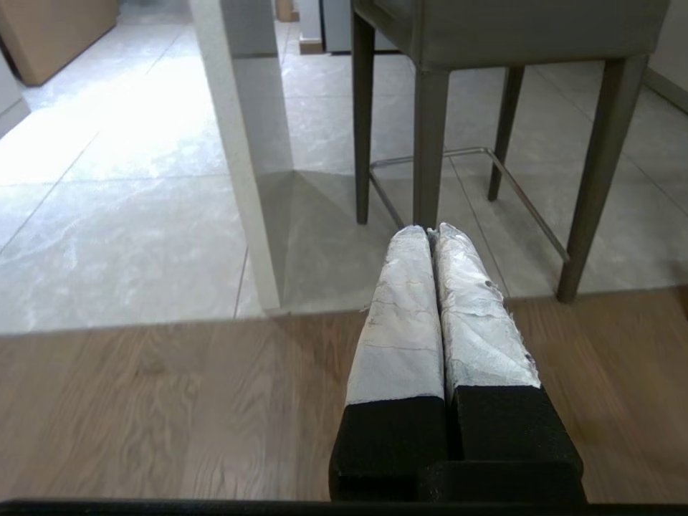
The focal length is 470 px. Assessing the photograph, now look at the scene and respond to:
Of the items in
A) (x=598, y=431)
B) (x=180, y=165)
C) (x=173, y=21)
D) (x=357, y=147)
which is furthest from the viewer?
(x=173, y=21)

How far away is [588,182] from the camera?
803mm

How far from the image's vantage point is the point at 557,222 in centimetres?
120.1

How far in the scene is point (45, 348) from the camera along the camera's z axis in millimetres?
969

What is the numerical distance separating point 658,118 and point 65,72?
2502mm

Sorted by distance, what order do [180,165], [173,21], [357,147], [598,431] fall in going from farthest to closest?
[173,21] → [180,165] → [357,147] → [598,431]

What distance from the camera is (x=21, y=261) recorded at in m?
1.18

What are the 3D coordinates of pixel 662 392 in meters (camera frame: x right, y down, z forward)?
(0.594, 0.251, 0.805)

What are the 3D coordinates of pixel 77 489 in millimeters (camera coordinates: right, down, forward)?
(-411, 361, 752)

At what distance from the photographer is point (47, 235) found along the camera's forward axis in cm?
125.9

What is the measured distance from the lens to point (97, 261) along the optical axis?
1162 mm

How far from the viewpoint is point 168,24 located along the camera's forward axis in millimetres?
2781

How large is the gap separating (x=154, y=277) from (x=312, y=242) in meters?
0.37

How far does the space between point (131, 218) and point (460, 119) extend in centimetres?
116.0

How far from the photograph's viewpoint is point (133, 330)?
39.07 inches

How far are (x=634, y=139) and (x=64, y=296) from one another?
176.7cm

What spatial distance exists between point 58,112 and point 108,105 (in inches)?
6.80

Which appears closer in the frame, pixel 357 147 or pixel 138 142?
pixel 357 147

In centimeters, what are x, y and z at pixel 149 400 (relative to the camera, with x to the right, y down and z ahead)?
(-34.7, 25.7, 86.4)

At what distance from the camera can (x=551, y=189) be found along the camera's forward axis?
1.32m

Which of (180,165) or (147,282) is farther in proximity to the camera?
(180,165)

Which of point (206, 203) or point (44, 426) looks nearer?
point (44, 426)

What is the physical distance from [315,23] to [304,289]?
1669mm
